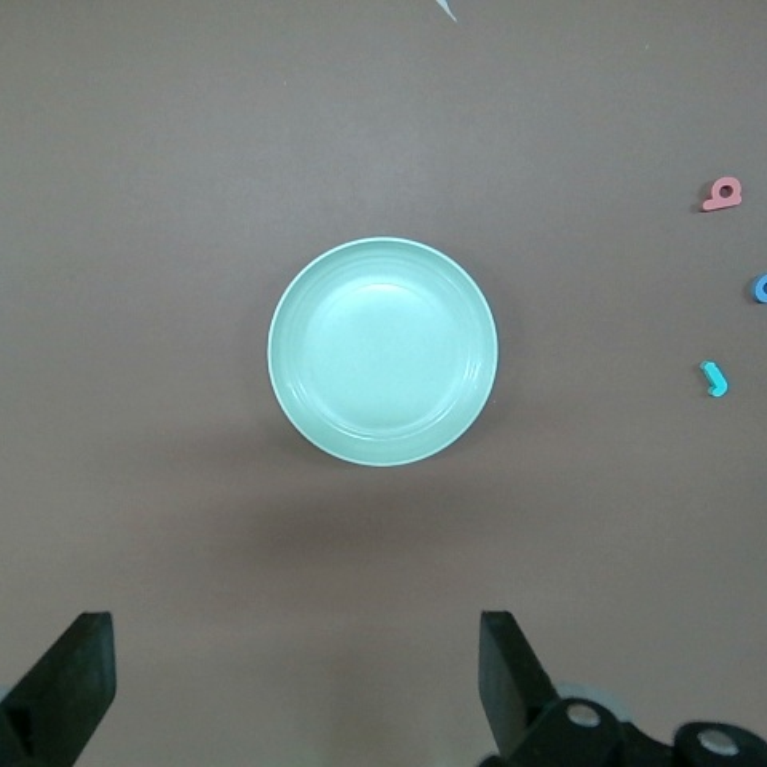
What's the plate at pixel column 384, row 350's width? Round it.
20 centimetres
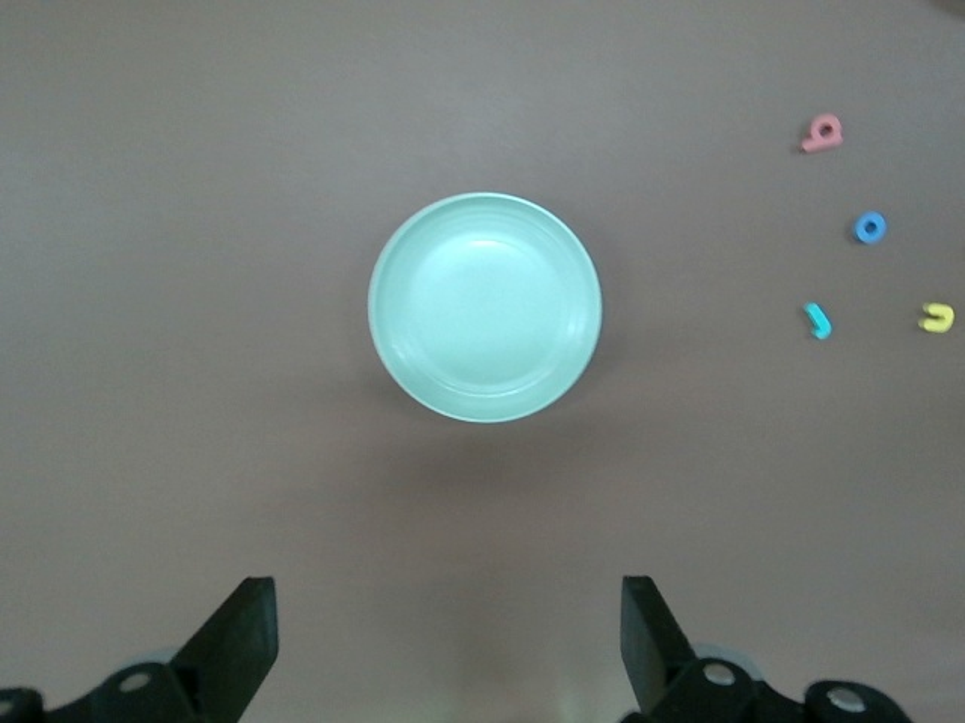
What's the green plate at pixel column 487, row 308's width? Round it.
20 centimetres
